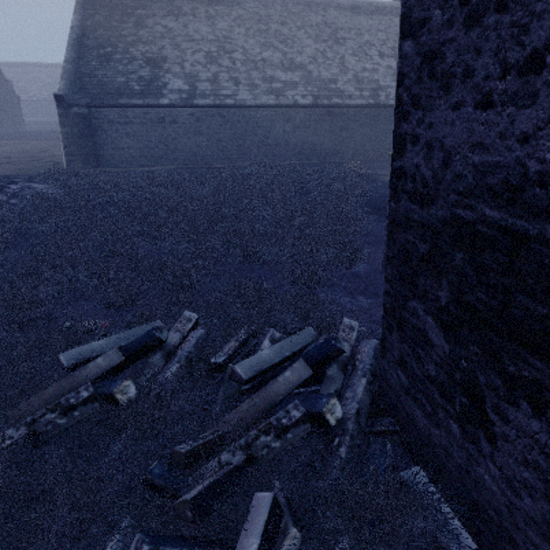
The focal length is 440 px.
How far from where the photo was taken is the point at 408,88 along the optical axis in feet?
10.6

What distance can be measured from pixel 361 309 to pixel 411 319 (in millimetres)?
3114

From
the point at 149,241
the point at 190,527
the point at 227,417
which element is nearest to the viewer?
the point at 190,527

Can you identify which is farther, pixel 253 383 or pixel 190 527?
pixel 253 383

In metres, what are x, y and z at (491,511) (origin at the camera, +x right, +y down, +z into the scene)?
(1.43, 1.53, 2.88)

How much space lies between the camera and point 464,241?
2750mm

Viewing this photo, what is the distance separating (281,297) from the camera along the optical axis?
6.41 m

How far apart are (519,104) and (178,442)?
3578 millimetres

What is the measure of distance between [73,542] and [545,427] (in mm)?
3141

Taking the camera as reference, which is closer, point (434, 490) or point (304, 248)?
point (434, 490)

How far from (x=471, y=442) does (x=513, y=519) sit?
18.8 inches

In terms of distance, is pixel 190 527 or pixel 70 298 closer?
pixel 190 527

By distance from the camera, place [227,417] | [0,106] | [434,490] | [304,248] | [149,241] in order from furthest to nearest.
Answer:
1. [0,106]
2. [149,241]
3. [304,248]
4. [227,417]
5. [434,490]

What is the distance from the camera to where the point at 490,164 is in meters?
2.40

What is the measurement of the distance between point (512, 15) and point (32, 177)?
18.7 meters

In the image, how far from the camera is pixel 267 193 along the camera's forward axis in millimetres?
13432

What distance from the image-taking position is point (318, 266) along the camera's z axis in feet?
26.8

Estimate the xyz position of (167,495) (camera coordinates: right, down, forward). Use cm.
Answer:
(-71, 148, 318)

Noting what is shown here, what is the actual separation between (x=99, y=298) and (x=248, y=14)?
22874 mm

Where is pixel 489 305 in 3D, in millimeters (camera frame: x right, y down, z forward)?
(1307, 182, 2580)

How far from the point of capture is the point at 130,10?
22.8 m

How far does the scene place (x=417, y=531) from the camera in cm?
292

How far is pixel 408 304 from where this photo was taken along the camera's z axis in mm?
3658
